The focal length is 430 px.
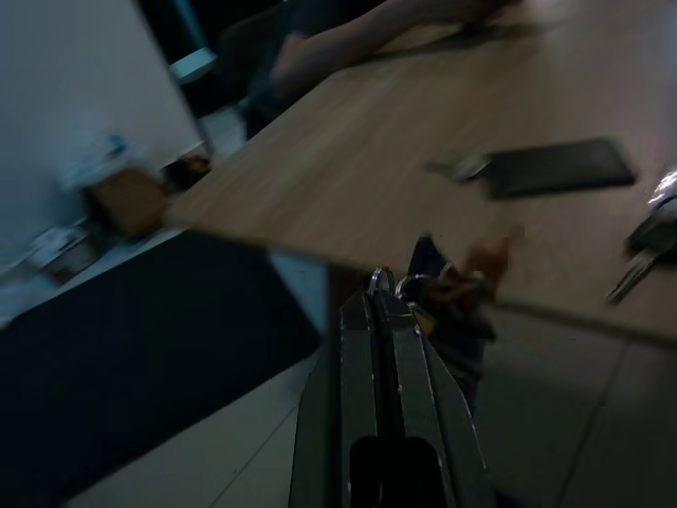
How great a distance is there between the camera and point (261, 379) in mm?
1050

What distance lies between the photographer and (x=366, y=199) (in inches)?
14.62

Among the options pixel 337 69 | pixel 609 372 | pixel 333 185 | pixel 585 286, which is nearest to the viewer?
pixel 585 286

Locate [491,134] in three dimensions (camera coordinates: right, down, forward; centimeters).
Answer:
(14.2, -11.4, 40.2)

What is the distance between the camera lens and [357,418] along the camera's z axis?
0.069 meters

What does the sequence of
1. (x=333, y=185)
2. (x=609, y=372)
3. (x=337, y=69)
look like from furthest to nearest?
(x=609, y=372), (x=337, y=69), (x=333, y=185)

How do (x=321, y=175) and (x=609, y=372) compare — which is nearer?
(x=321, y=175)

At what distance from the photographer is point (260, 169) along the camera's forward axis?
0.457m

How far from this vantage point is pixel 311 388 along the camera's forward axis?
0.078 m

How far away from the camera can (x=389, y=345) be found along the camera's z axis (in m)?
0.083

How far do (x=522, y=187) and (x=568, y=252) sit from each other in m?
0.075

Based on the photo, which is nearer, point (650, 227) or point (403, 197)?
point (650, 227)

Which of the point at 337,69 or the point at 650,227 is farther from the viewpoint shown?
the point at 337,69

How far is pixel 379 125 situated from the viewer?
47.3 centimetres

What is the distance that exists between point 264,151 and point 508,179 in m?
0.270

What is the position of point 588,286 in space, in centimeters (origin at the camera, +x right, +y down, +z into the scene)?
(14.5, 1.8, 25.0)

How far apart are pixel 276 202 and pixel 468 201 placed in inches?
6.76

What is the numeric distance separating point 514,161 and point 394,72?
29.5 cm

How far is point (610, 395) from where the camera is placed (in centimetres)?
85.3

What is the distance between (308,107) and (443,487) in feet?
1.813

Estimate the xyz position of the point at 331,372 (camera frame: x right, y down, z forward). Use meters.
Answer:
(-0.002, 0.022, 0.080)

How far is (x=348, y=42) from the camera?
63.2cm

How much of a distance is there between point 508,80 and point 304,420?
49.8 centimetres
